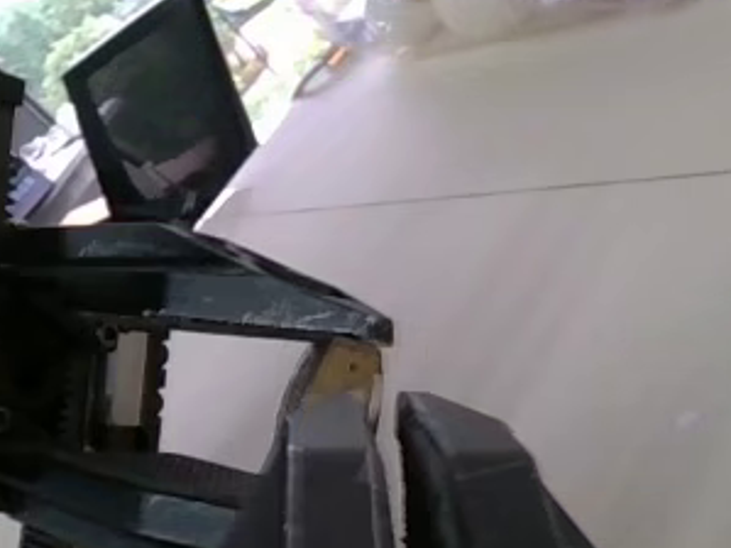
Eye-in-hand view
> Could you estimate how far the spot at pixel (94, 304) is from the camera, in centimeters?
15.0 centimeters
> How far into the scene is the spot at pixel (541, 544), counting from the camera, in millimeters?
72 millimeters
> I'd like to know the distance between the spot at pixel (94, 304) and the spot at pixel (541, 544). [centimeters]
9.8 centimeters
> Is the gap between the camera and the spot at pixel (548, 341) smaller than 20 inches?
Yes
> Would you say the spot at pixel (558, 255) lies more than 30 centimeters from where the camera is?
Yes
